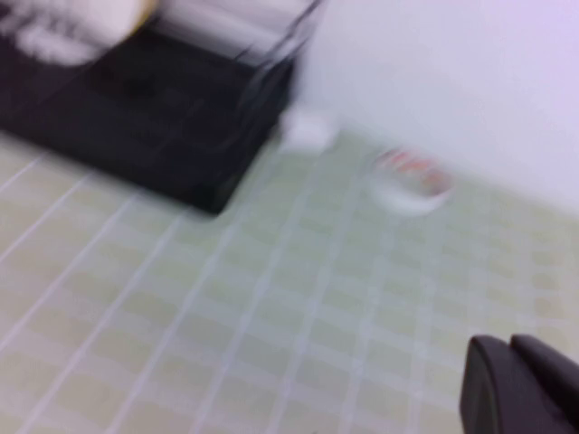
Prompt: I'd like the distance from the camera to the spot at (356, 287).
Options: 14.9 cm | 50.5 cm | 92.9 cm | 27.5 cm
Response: 50.5 cm

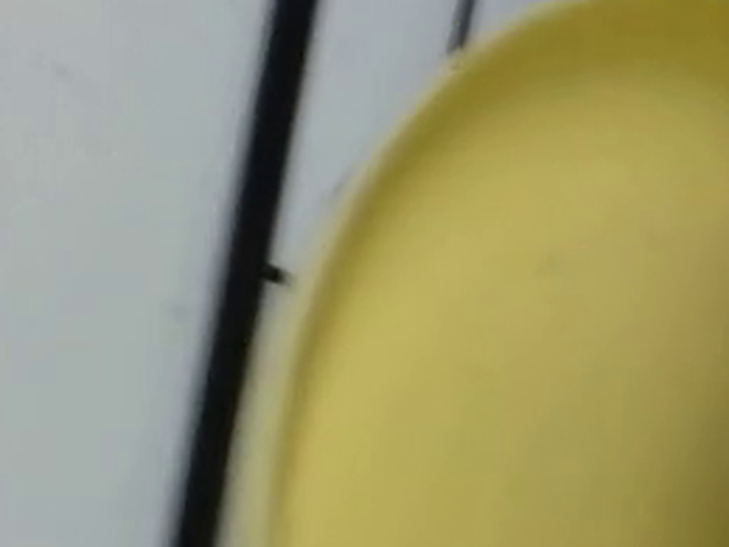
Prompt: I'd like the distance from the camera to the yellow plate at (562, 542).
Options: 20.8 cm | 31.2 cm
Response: 31.2 cm

